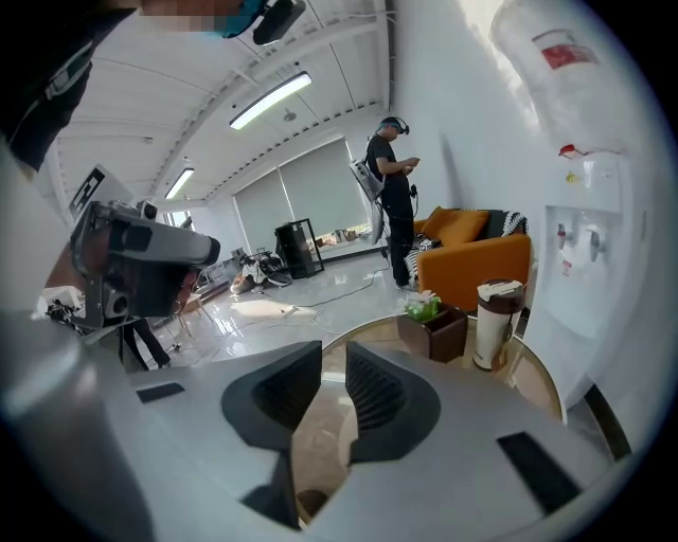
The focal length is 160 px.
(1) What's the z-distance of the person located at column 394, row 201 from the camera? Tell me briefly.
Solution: Maybe 1.31 metres.
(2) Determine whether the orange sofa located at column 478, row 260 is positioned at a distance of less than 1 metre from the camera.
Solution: yep
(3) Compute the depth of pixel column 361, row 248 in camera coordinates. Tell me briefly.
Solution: That's 3.39 metres.
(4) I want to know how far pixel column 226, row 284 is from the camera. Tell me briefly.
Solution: I'd estimate 3.99 metres.
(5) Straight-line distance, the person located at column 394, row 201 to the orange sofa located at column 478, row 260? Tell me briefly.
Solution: Somewhere around 0.88 metres.
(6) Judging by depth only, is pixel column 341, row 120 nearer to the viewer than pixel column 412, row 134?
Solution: nope
